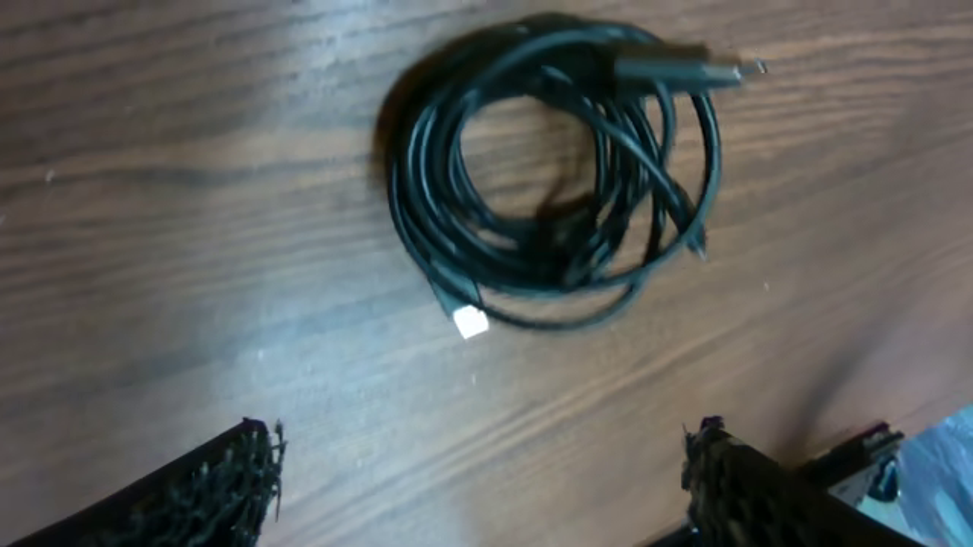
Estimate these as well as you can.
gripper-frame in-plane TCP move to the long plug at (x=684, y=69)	right 1.9in and up 2.5in
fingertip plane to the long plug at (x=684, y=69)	2.1in
